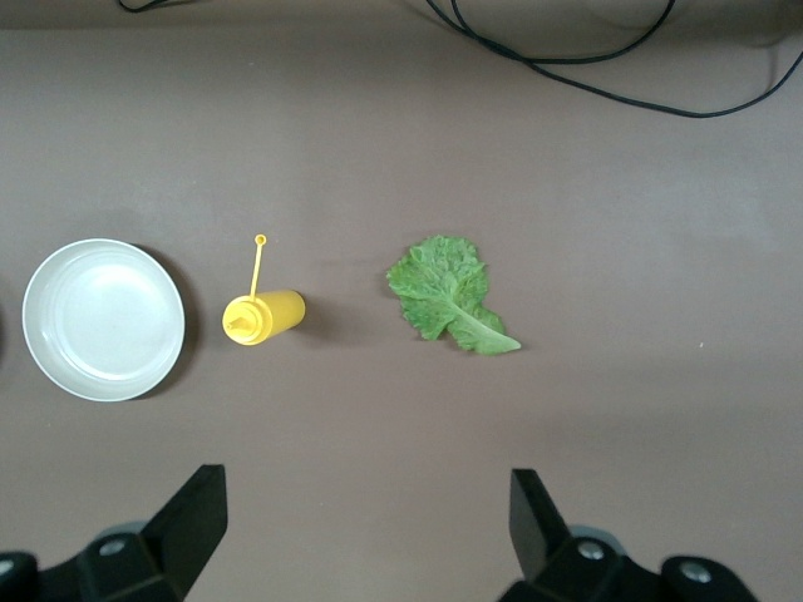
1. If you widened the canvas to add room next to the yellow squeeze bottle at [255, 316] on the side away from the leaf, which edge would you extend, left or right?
Left.
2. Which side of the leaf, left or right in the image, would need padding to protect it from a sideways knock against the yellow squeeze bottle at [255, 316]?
Left.
